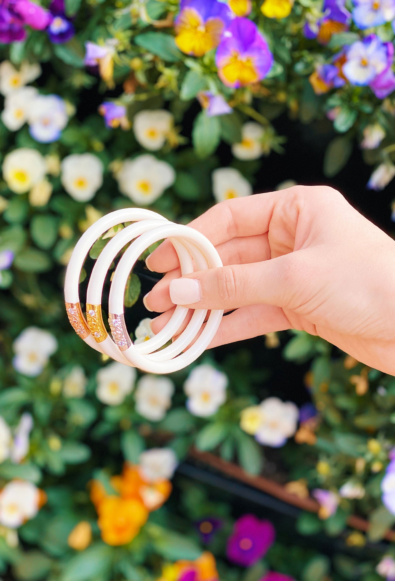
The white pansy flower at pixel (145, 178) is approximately 4.5 cm in width.
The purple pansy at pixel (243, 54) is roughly 4.3 cm across.
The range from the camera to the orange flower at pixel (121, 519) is 55.7 cm.
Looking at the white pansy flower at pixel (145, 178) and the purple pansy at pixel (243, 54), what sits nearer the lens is the purple pansy.
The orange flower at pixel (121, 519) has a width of 4.4 cm.
